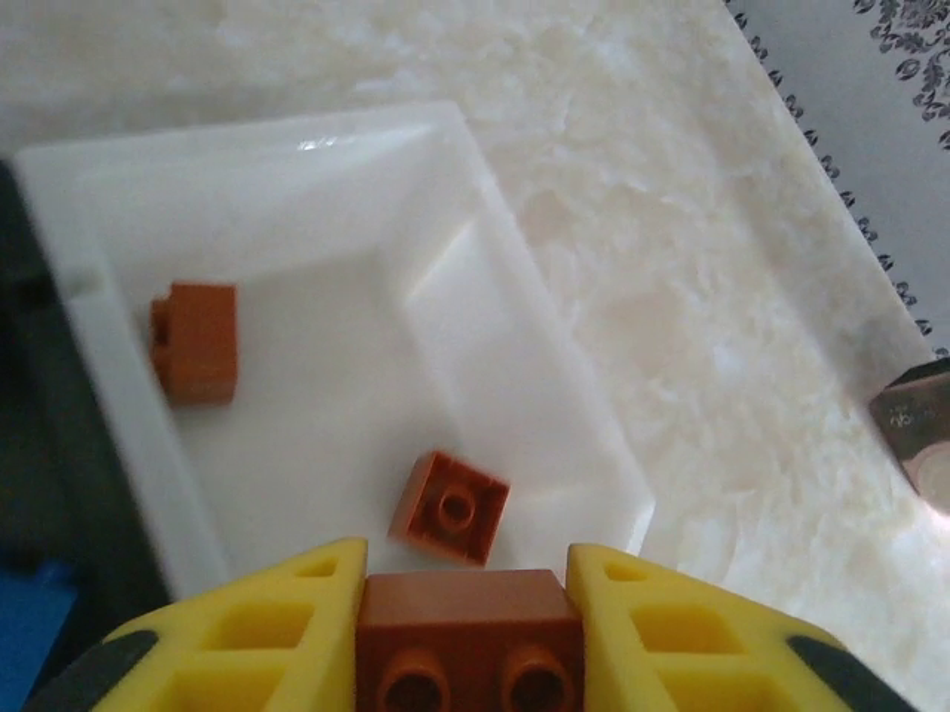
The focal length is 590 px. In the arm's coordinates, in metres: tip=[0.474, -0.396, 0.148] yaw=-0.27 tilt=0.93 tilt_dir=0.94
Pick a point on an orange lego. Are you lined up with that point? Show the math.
Orange lego: pixel (193, 322)
Spot straight below the gripper: (470, 573)
Gap right in the picture ≈ -0.052 m
Gap up in the picture ≈ 0.074 m
Picture right, in the arm's axes = (cos(yaw), sin(yaw)) = (cos(-0.27), sin(-0.27)) = (0.964, -0.267)
Picture up, in the arm's axes = (-sin(yaw), cos(yaw)) = (0.267, 0.964)
Move = gap right × picture right + gap up × picture up = -0.052 × (0.964, -0.267) + 0.074 × (0.267, 0.964) = (-0.030, 0.085) m
Goal = tip + move = (0.474, -0.396) + (-0.030, 0.085) = (0.444, -0.311) m
Distance to move = √((-0.030)² + 0.085²) = 0.090 m
Lined up (within 0.02 m)? 0.090 ≥ 0.02, so no
